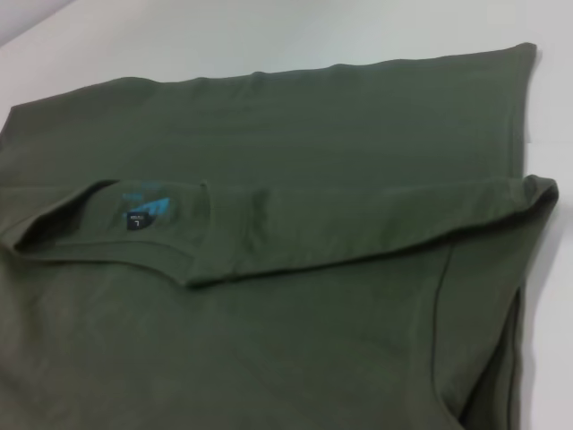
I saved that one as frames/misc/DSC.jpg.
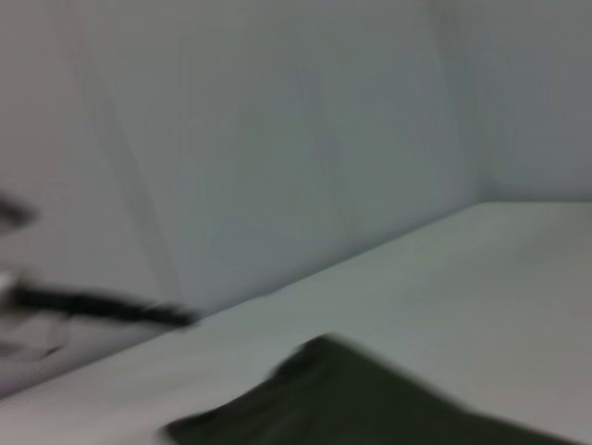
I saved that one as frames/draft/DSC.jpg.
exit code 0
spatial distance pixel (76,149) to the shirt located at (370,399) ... 51.3 cm.
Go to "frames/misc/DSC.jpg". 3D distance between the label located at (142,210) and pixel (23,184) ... 16.2 cm.
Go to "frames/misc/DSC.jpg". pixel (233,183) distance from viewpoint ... 41.2 cm.
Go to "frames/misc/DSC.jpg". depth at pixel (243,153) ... 44.6 cm.
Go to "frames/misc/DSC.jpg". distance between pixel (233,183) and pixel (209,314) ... 13.2 cm.
